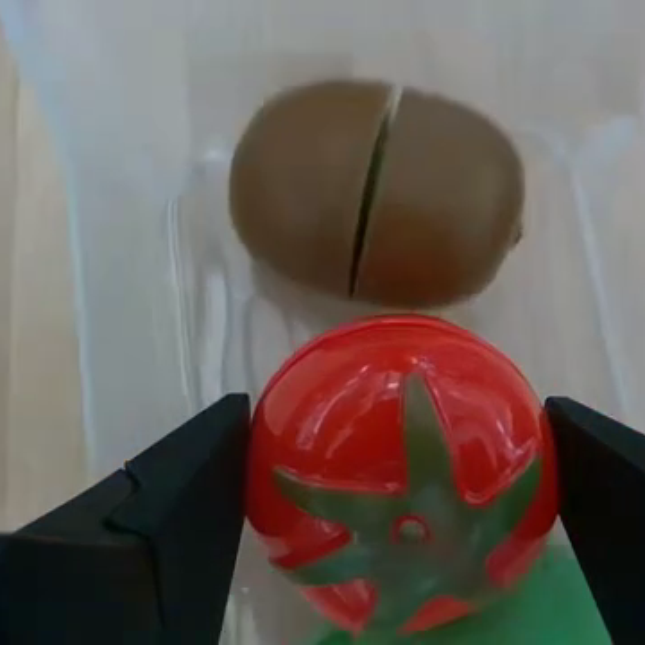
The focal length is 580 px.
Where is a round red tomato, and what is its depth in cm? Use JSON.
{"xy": [402, 500], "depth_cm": 8.5}
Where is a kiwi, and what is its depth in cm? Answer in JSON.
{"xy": [378, 180], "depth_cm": 11.6}
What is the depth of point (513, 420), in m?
0.091
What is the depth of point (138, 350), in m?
0.154
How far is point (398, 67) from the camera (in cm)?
17.6
